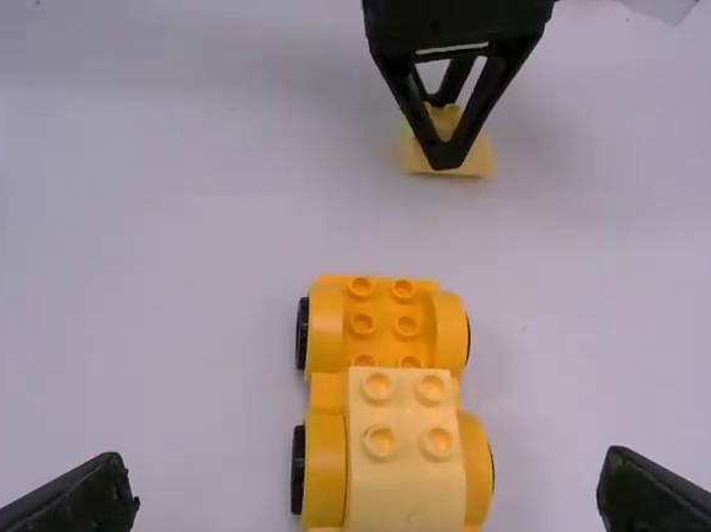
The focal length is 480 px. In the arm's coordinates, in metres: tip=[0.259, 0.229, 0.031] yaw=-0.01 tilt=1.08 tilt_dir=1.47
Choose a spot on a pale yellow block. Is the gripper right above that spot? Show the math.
Pale yellow block: pixel (407, 478)
Going straight down, the gripper lands at: (338, 522)
Error right in the image ~ 0.017 m
Error up in the image ~ 0.009 m
Image right, in the arm's axes = (cos(yaw), sin(yaw)) = (cos(-0.01), sin(-0.01)) = (1.000, -0.010)
Image up, in the arm's axes = (-sin(yaw), cos(yaw)) = (0.010, 1.000)
Move = error right * image right + error up * image up = 0.017 * (1.000, -0.010) + 0.009 * (0.010, 1.000) = (0.017, 0.009) m
Goal = tip + move = (0.259, 0.229) + (0.017, 0.009) = (0.276, 0.238) m
Distance to move = sqrt(0.017**2 + 0.009**2) = 0.019 m
Lined up (within 0.02 m)? 0.019 < 0.02, so yes
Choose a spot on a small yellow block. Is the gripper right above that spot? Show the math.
Small yellow block: pixel (479, 162)
Going straight down, the gripper lands at: (338, 522)
Error right in the image ~ 0.072 m
Error up in the image ~ 0.185 m
Image right, in the arm's axes = (cos(yaw), sin(yaw)) = (cos(-0.01), sin(-0.01)) = (1.000, -0.010)
Image up, in the arm's axes = (-sin(yaw), cos(yaw)) = (0.010, 1.000)
Move = error right * image right + error up * image up = 0.072 * (1.000, -0.010) + 0.185 * (0.010, 1.000) = (0.074, 0.184) m
Goal = tip + move = (0.259, 0.229) + (0.074, 0.184) = (0.333, 0.413) m
Distance to move = sqrt(0.074**2 + 0.184**2) = 0.198 m
Lined up (within 0.02 m)? 0.198 >= 0.02, so no
